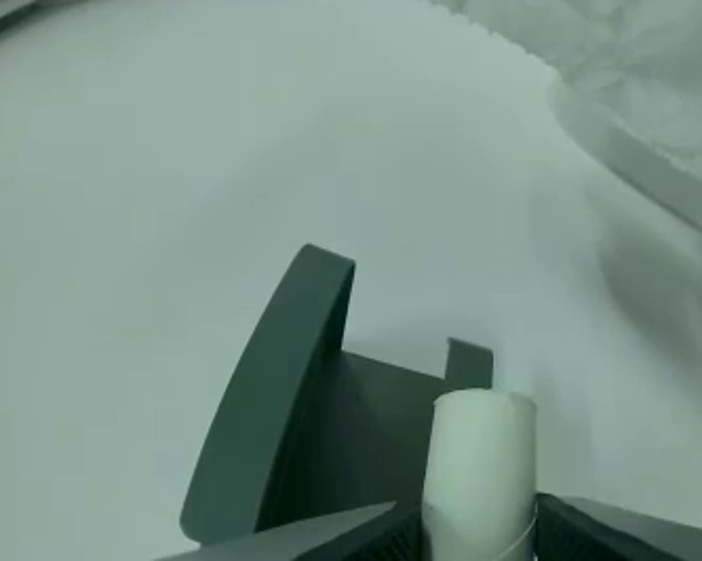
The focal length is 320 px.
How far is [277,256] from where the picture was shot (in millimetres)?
250

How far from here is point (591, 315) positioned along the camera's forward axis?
0.814 ft

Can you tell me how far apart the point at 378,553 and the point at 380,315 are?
6.67 inches

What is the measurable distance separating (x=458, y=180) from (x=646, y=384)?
29.7 centimetres

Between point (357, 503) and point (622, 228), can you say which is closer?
point (357, 503)

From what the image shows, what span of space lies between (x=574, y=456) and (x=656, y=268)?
1.091ft

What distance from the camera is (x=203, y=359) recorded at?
0.643ft

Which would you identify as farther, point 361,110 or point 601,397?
point 361,110

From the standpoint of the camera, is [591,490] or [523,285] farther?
[523,285]

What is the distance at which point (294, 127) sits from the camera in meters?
0.369

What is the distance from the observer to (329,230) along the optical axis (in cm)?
27.2

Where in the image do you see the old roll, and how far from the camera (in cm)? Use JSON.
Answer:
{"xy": [473, 540], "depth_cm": 7.0}

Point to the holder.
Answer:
(279, 414)

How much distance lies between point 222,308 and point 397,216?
0.165m

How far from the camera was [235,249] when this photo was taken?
0.251 metres

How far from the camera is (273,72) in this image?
0.470m

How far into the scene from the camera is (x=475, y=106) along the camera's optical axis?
1.511ft

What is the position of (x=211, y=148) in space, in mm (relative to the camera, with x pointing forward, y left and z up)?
(330, 144, 133)

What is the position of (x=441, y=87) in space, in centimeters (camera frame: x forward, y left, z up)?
(49.0, -12.8, 32.4)
